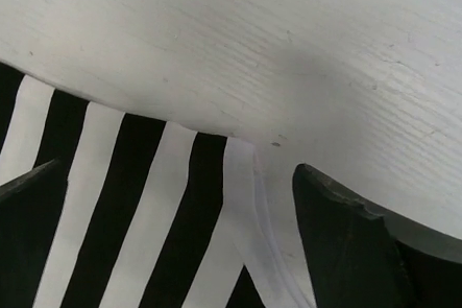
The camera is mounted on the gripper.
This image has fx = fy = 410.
### Report fingertip-to-striped fabric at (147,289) range. Measure in millimetres. No need to be exact. Reply in plain English.
The gap between the jaw tips and the striped fabric is about 84 mm.

